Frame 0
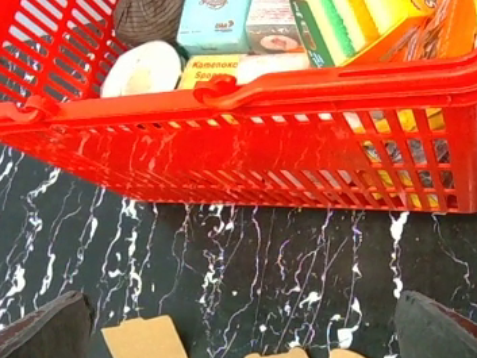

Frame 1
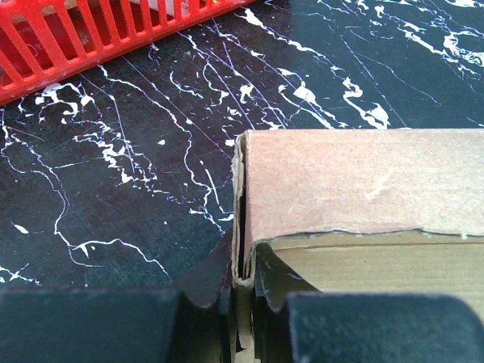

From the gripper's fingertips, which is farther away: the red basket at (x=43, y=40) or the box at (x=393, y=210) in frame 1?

red basket

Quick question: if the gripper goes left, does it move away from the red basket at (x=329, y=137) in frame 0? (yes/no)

Yes

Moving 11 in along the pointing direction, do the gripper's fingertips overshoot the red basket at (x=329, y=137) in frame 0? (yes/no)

Yes

